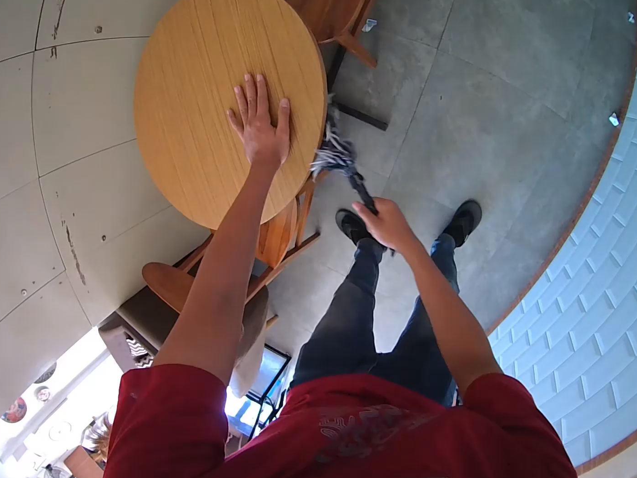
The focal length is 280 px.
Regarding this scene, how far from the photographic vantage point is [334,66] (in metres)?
0.989

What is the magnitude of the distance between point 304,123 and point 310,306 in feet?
4.728

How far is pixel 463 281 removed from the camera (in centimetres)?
123.2

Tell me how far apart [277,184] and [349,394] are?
42.7 centimetres

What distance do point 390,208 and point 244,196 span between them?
260mm

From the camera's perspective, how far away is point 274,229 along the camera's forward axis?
0.978 meters

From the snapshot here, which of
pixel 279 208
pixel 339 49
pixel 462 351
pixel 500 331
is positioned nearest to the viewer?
pixel 462 351

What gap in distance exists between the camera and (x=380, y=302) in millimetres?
1555

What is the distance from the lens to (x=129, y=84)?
585 millimetres

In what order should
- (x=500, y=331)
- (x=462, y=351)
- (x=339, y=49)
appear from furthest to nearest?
1. (x=500, y=331)
2. (x=339, y=49)
3. (x=462, y=351)

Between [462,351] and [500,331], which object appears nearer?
[462,351]

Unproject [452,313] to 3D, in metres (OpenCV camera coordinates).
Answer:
(0.228, 0.128, 0.427)

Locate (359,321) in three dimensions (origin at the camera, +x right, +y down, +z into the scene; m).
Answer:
(0.112, 0.227, 0.737)

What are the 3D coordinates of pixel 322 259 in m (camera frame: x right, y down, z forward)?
(0.020, 0.112, 1.516)

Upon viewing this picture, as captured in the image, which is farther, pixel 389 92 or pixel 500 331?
pixel 500 331

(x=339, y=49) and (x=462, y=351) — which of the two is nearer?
(x=462, y=351)

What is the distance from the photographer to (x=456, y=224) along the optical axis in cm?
103.7

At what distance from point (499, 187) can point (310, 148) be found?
89.4cm

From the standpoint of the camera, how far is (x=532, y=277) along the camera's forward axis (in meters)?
1.022

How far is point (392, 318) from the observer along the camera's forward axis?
1.519m

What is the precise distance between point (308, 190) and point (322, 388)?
74.4 cm

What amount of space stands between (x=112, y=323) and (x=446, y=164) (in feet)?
9.221

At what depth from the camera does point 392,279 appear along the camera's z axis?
1.446 meters
